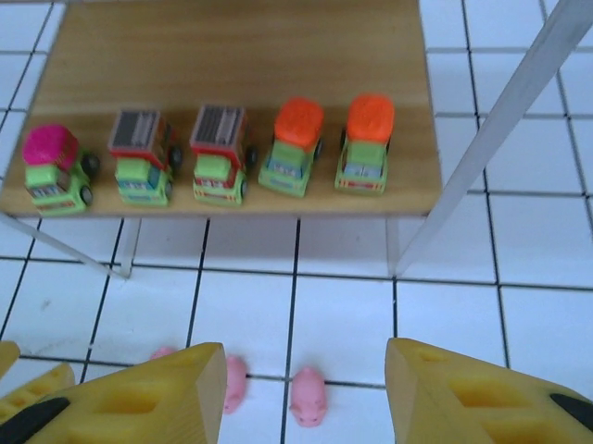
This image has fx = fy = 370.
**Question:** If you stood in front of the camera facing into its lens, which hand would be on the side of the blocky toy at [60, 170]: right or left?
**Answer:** right

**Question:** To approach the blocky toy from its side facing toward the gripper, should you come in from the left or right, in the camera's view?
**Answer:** right

